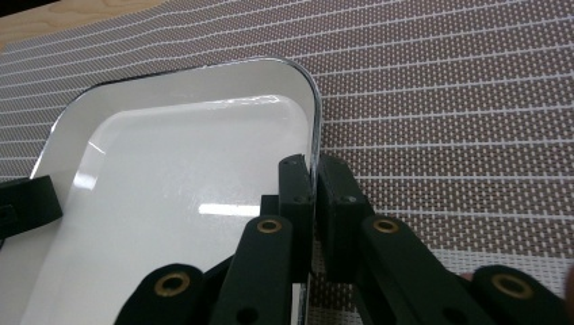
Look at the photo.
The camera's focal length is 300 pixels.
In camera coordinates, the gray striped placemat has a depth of 11.2 cm.
